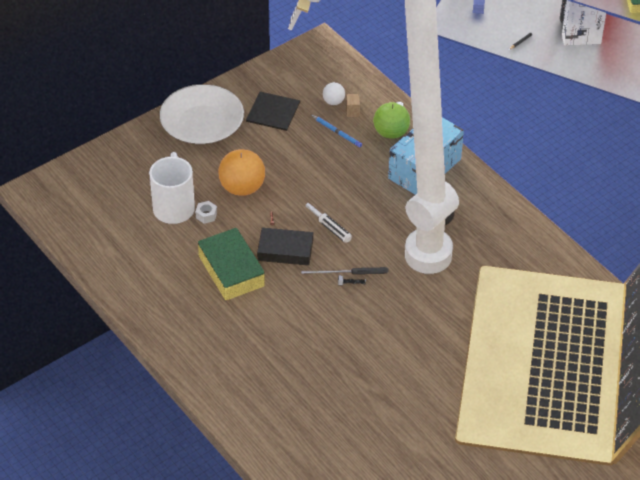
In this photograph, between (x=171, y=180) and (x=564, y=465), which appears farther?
(x=171, y=180)

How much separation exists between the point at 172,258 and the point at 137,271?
0.063m

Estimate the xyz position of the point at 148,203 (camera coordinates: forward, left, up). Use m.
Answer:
(3.031, 0.291, 0.062)

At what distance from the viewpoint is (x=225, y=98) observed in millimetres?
3178

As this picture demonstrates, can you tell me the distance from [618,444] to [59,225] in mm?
998

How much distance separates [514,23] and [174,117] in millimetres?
1585

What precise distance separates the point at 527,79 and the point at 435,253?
1566mm

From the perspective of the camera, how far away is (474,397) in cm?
274.8

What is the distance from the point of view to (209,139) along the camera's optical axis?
3120mm

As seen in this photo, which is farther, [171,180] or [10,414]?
[10,414]

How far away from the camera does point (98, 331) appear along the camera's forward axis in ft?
12.572

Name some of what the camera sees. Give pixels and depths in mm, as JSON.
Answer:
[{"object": "mug", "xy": [172, 189], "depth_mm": 2938}, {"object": "pen", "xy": [337, 131], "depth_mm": 3139}]

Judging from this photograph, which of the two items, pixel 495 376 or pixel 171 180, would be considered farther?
pixel 171 180

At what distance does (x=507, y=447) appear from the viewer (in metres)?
2.688

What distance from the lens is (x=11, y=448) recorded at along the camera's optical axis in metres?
3.648

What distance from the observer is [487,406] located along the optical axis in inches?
107.76

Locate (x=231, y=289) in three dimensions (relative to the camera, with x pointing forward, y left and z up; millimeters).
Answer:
(2873, 142, -80)

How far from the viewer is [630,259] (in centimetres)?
400.0
